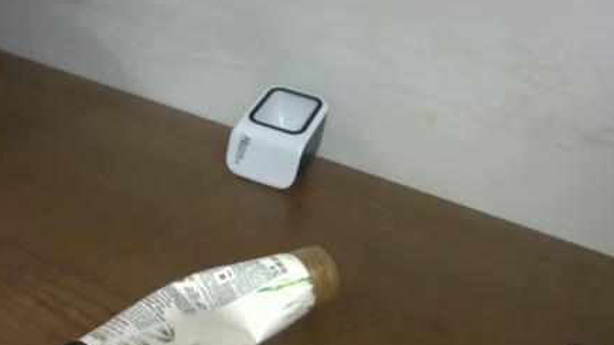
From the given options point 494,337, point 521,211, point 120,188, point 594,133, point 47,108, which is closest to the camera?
point 494,337

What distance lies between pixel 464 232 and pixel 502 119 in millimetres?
148

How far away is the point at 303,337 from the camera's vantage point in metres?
0.341

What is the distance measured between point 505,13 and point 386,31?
13.9 centimetres

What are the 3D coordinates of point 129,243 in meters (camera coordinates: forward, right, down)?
(0.406, -0.157, 0.064)

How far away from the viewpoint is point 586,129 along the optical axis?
533mm

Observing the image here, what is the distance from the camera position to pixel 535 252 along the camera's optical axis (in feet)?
1.762

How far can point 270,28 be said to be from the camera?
64.0 cm

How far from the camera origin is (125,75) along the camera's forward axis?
0.762m

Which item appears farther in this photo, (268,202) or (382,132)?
(382,132)

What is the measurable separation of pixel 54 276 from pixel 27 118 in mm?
338

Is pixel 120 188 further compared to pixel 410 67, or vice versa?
pixel 410 67

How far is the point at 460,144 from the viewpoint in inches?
23.41

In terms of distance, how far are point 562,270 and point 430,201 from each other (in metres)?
0.177

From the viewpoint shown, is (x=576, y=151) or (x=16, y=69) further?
(x=16, y=69)

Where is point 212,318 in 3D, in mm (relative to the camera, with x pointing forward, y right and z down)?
(292, -60, 94)

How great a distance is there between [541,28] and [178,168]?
17.63 inches

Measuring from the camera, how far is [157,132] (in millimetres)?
643

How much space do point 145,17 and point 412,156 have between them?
1.476 ft

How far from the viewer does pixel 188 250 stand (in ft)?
1.358

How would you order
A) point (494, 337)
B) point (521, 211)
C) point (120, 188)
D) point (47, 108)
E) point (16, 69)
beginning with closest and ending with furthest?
point (494, 337) < point (120, 188) < point (521, 211) < point (47, 108) < point (16, 69)

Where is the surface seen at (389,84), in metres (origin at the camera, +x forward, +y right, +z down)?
(0.603, 0.108, -0.114)

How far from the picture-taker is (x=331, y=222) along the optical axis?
0.508 m
